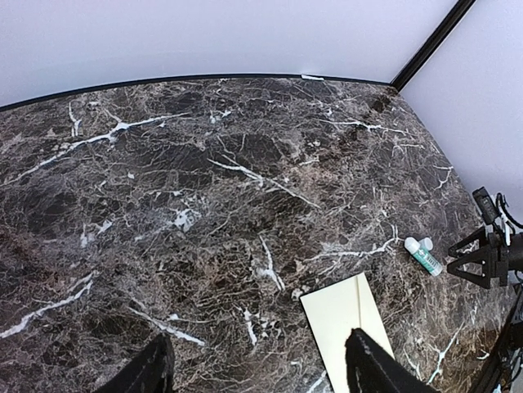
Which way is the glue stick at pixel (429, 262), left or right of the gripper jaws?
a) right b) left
a)
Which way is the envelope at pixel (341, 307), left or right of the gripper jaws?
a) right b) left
a)
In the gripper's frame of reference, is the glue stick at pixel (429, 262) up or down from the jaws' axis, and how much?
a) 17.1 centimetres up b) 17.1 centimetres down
b)
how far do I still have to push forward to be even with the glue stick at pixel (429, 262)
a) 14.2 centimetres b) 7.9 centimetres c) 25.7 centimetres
c)
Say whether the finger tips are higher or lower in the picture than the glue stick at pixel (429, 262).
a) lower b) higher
a)
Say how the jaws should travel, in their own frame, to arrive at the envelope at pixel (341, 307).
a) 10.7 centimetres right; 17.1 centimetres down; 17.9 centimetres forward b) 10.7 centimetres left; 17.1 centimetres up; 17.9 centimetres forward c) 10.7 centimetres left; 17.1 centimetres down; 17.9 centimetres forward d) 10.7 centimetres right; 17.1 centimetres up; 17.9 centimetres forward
a)
